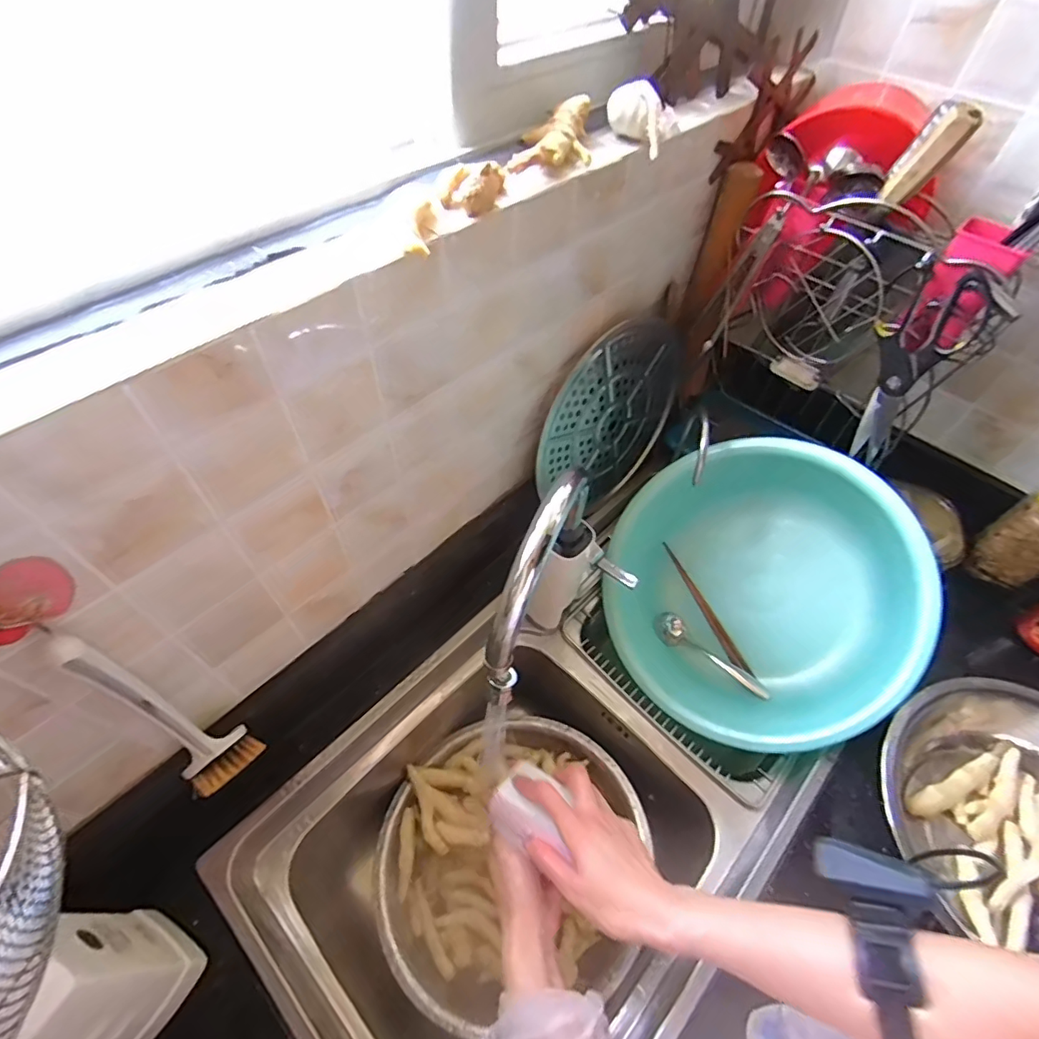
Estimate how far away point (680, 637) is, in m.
0.768
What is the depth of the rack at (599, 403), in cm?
72.5
